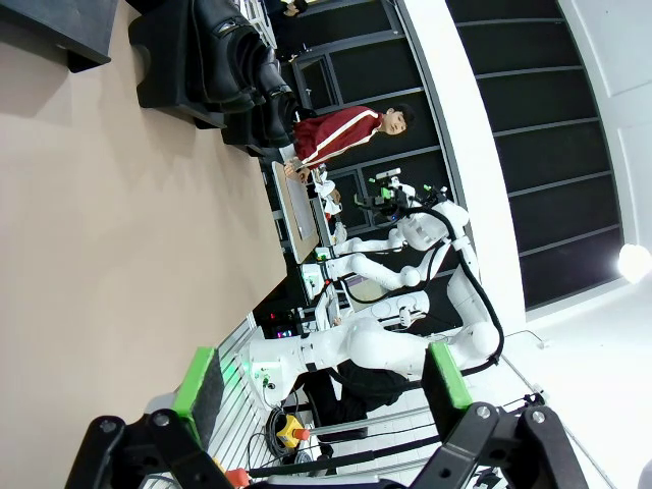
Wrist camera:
> Find the distance between the spot at pixel (613, 143) and the camera. Answer in a sentence.
Along the camera's viewing axis, the spot at pixel (613, 143) is 3.67m out.
> Find the distance between the spot at pixel (127, 380) and the camera. Answer in a sentence.
Along the camera's viewing axis, the spot at pixel (127, 380) is 0.33m out.
> Find the distance between the spot at pixel (53, 295) and the camera. Answer in a sentence.
Along the camera's viewing axis, the spot at pixel (53, 295) is 0.26m out.
> Find the distance between the spot at pixel (524, 182) and the camera. Answer in a sentence.
Along the camera's viewing axis, the spot at pixel (524, 182) is 4.12m out.
> Find the distance between the spot at pixel (575, 43) and the camera. Answer in a sentence.
Along the camera's viewing axis, the spot at pixel (575, 43) is 3.71m out.
> Find the distance between the spot at pixel (105, 194) and the camera. Answer in a sentence.
Along the camera's viewing axis, the spot at pixel (105, 194) is 0.37m out.
